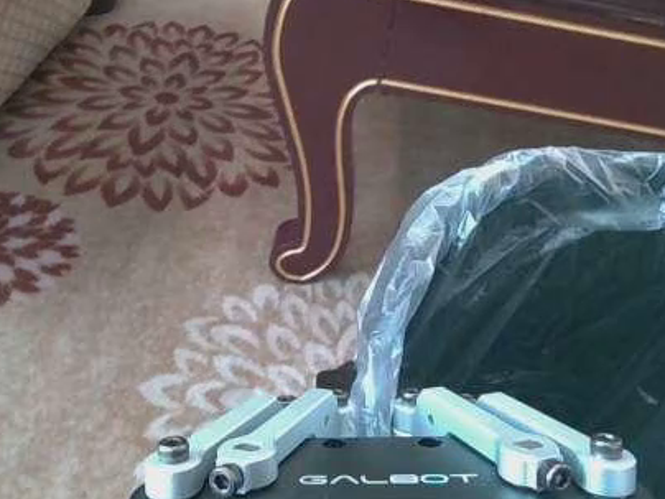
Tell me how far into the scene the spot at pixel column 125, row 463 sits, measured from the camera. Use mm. 652 millimetres
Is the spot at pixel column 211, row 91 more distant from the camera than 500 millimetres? yes
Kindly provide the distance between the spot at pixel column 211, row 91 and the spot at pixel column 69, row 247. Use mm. 440 millimetres
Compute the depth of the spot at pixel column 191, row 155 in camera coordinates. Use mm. 1019 millimetres
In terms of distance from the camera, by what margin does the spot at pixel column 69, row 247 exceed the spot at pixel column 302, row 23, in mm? 231 millimetres
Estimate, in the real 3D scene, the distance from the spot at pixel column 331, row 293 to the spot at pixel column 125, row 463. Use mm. 329 millimetres
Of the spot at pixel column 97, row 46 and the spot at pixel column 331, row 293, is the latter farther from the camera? no
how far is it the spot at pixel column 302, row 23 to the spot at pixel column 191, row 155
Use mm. 454 millimetres
